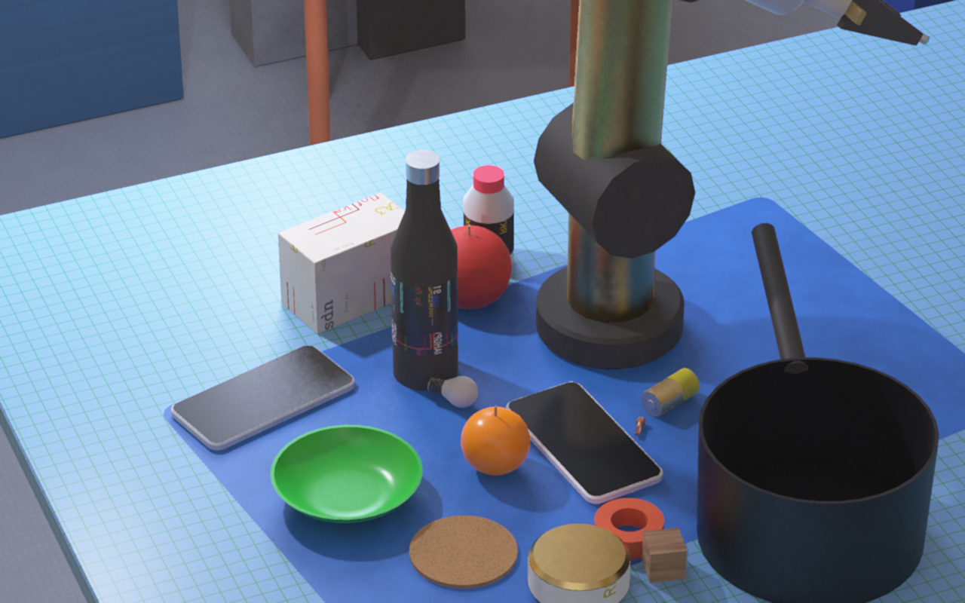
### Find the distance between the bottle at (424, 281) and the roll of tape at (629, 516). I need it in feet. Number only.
0.9

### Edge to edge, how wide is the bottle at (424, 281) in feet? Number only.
0.2

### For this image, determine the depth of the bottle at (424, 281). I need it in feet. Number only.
9.0

